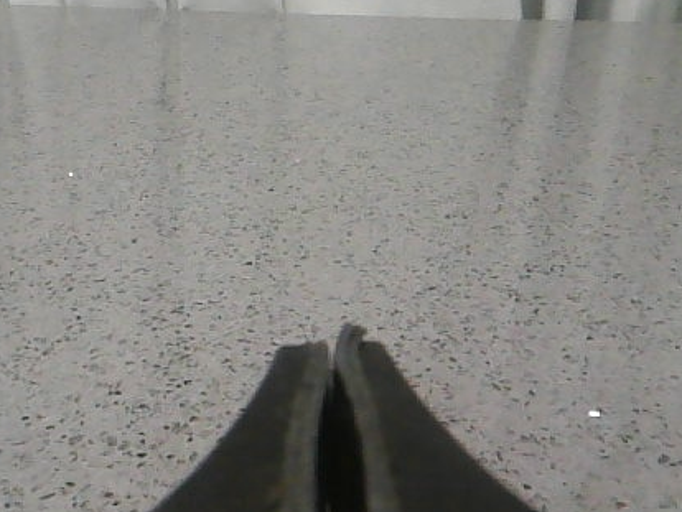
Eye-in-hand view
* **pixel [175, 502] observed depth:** 76 mm
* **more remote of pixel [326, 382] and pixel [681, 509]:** Pixel [681, 509]
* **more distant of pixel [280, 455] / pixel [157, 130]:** Pixel [157, 130]
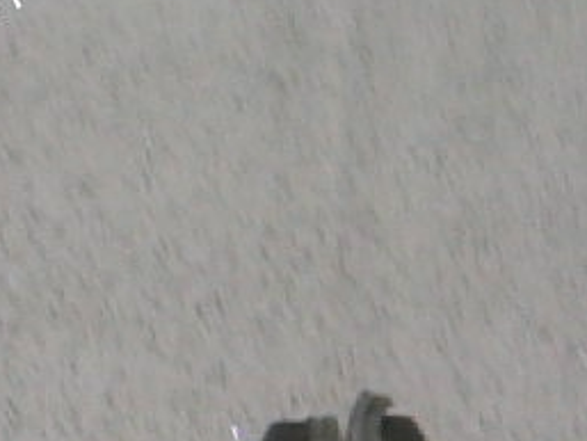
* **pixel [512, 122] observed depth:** 445 mm
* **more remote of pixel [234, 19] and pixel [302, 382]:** Pixel [234, 19]
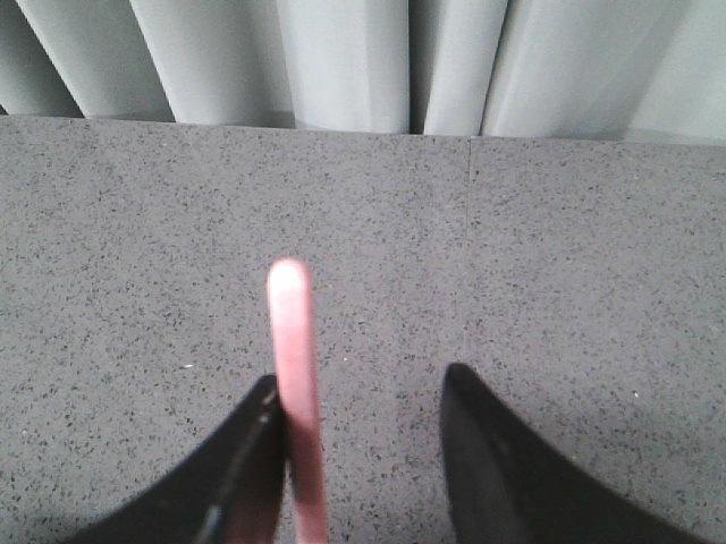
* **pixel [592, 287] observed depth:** 332 mm
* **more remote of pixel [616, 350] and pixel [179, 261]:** Pixel [179, 261]
